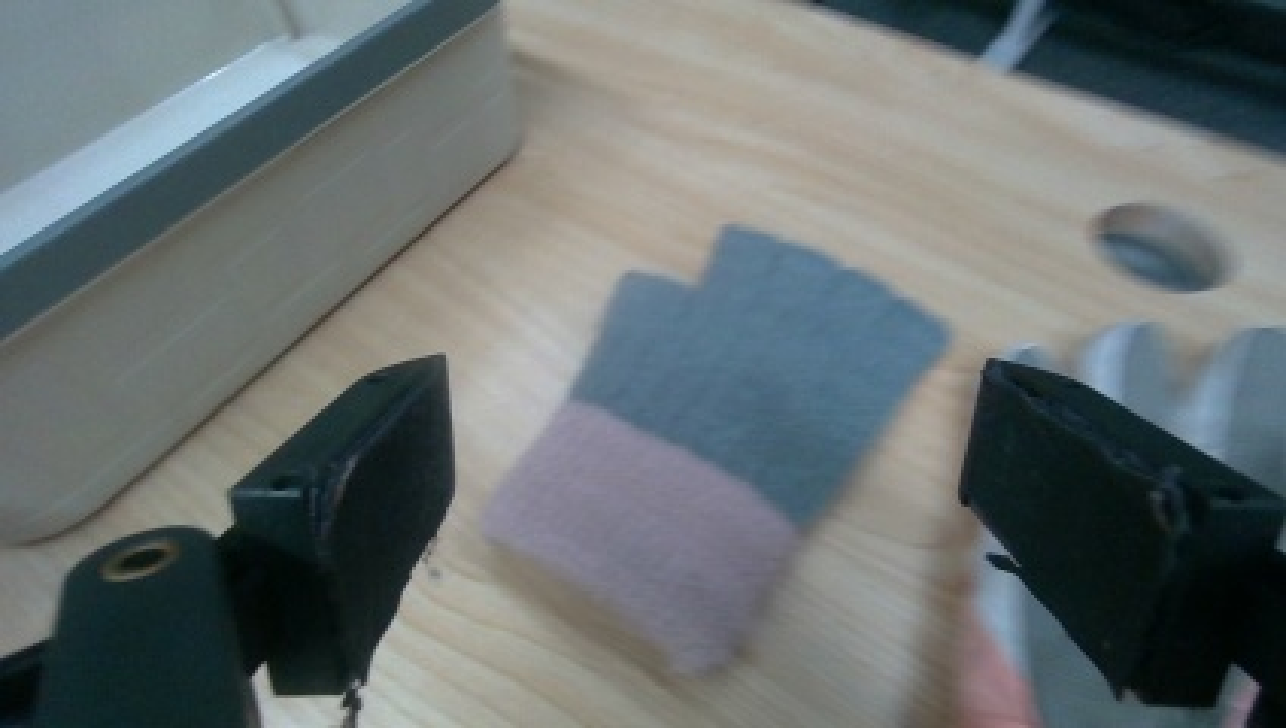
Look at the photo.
Tell me the width of the glove in the real world. (Unit: metres) 0.093 m
